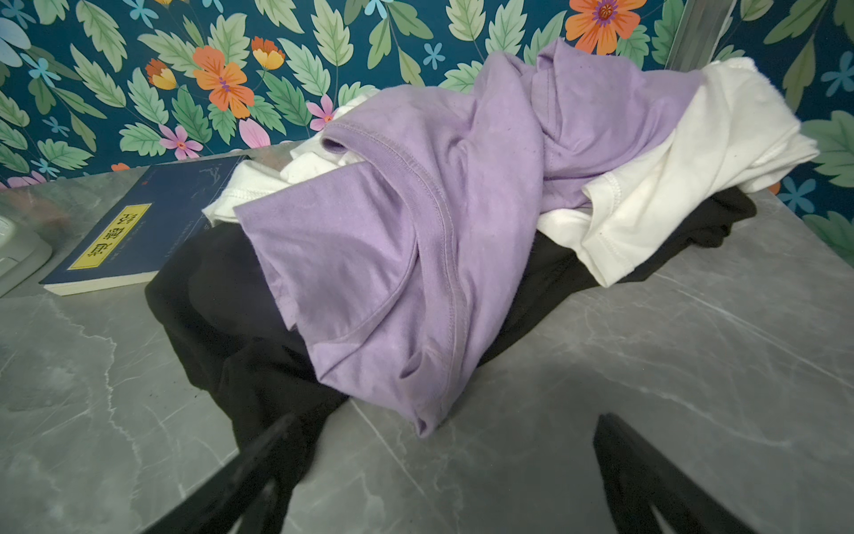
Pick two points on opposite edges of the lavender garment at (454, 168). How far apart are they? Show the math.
True span ≈ 28.3 cm
Edge pixels: (309, 352), (553, 44)
Span in pixels = sqrt((553 - 309)^2 + (352 - 44)^2) = 393 px
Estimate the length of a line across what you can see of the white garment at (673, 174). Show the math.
True span ≈ 17.0 cm
Edge pixels: (573, 248), (781, 96)
Span in pixels = sqrt((781 - 573)^2 + (248 - 96)^2) = 258 px
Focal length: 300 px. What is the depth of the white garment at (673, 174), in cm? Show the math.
Depth = focal length * true span / span in pixels = 300 * 17.0 / 258 = 19.8 cm
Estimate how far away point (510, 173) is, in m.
0.197
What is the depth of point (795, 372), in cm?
15.7
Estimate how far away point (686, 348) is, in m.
0.173
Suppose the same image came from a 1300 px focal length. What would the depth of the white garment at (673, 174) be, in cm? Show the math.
Depth = focal length * true span / span in pixels = 1300 * 17.0 / 258 = 85.7 cm
